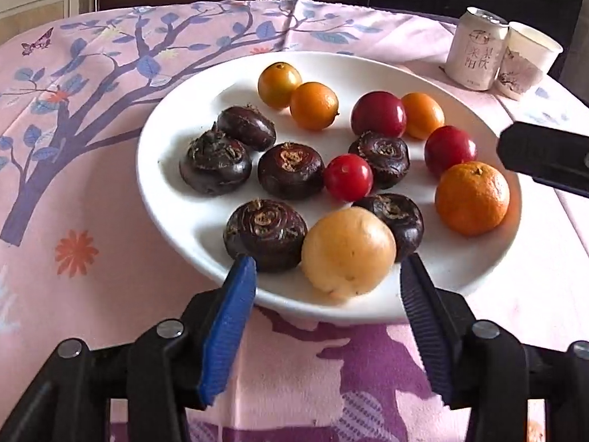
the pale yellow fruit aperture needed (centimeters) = 4.2
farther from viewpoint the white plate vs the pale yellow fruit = white plate
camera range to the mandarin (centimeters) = 18.7
